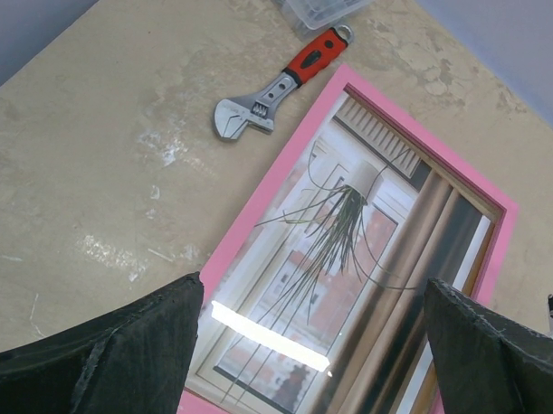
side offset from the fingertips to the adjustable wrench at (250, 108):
Left 3.5 in.
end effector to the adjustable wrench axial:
12.4 in.
